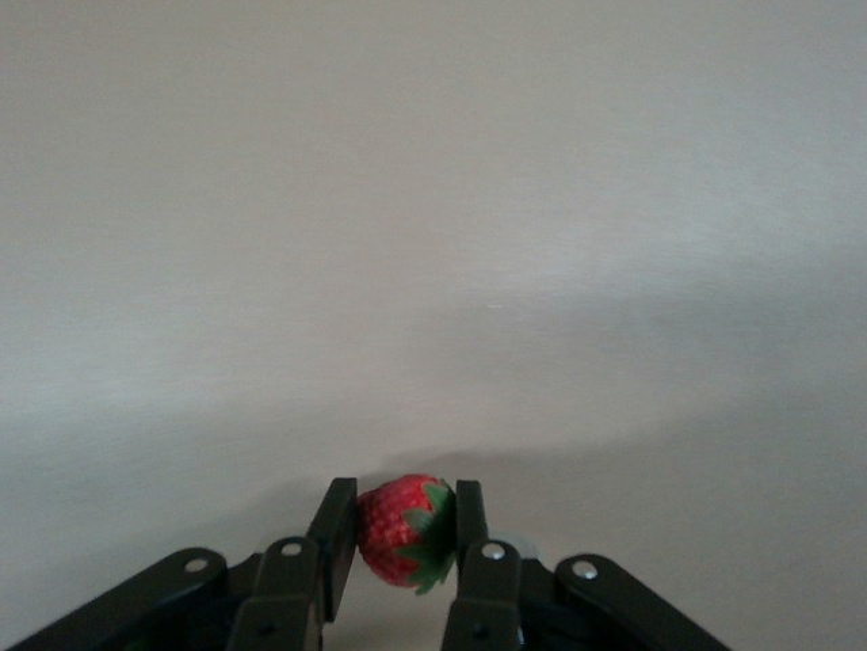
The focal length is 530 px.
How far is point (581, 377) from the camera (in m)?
0.196
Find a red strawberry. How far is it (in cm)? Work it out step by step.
Location: (397, 528)
Edges: (407, 475), (407, 587)
Apparent size = 587 - 475 = 112 px
True size ≈ 3.1 cm
Depth = focal length · true size / apparent size = 530 · 3.1 / 112 = 14.7 cm
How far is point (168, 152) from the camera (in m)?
0.190
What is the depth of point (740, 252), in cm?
20.2
